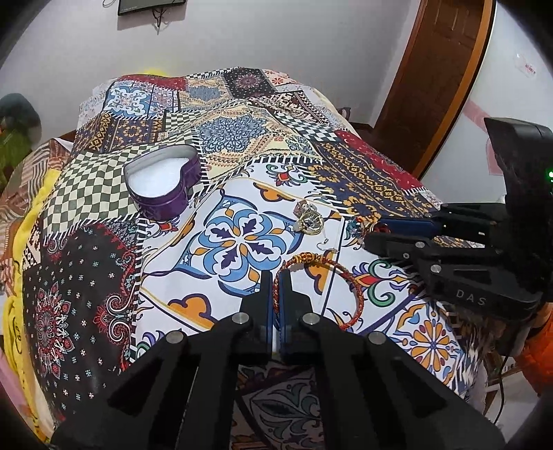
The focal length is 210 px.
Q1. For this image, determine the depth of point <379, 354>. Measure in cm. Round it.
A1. Approx. 6 centimeters.

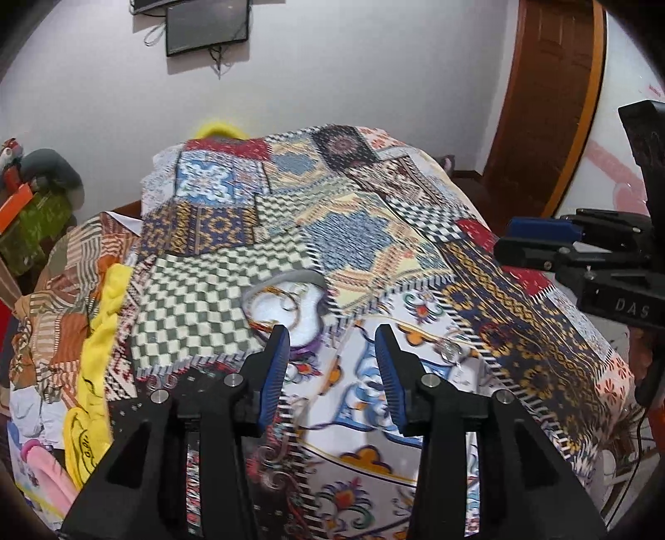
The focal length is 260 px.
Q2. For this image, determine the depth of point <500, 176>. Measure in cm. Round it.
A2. Approx. 165 centimeters.

